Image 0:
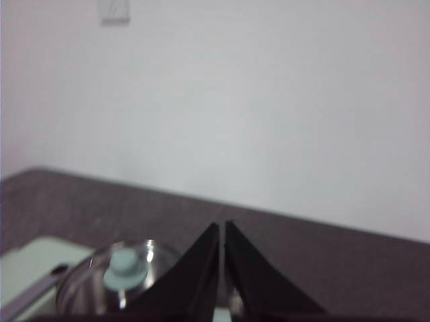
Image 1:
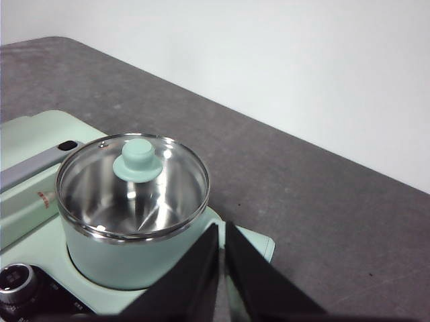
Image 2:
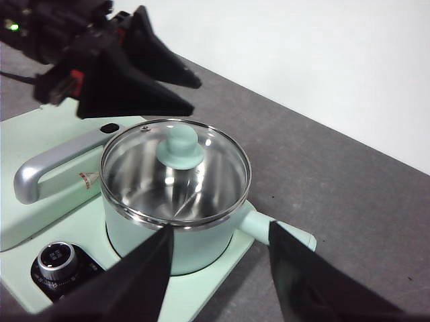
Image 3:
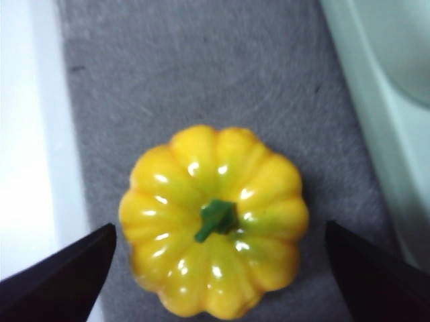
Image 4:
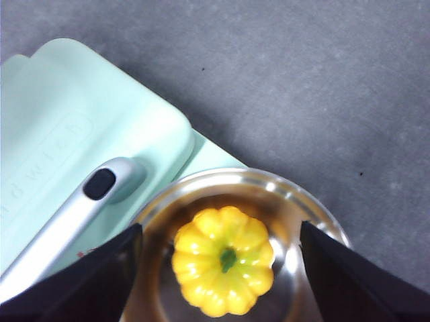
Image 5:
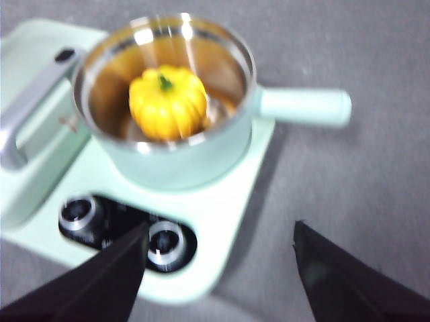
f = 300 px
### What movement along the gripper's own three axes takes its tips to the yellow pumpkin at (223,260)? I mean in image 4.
0.1 centimeters to the right / 7.3 centimeters down / 7.1 centimeters forward

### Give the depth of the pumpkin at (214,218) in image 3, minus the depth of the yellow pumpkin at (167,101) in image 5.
-18.2 centimeters

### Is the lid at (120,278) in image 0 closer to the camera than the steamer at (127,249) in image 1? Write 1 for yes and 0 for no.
0

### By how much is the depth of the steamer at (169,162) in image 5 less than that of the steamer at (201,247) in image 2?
6.1 centimeters

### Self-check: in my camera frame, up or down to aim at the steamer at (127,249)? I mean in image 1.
down

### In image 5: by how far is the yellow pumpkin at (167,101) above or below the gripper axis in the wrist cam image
2.0 centimeters up

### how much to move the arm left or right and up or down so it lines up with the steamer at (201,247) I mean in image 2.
1.9 centimeters to the left / 11.8 centimeters down

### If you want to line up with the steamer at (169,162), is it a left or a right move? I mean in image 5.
left

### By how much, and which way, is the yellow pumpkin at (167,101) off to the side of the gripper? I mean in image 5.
5.2 centimeters to the left

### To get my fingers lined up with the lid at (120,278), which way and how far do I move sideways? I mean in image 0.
11.3 centimeters to the left

